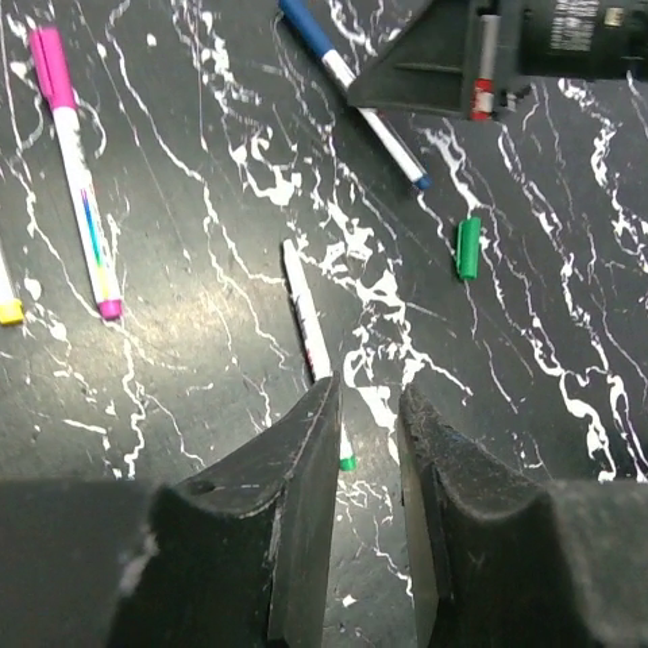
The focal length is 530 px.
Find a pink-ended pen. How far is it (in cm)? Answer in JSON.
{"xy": [46, 43], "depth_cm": 24.4}
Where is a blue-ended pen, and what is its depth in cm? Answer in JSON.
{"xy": [331, 57], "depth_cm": 31.9}
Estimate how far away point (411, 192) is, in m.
0.344
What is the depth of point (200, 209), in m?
0.277
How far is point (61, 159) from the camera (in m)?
0.249
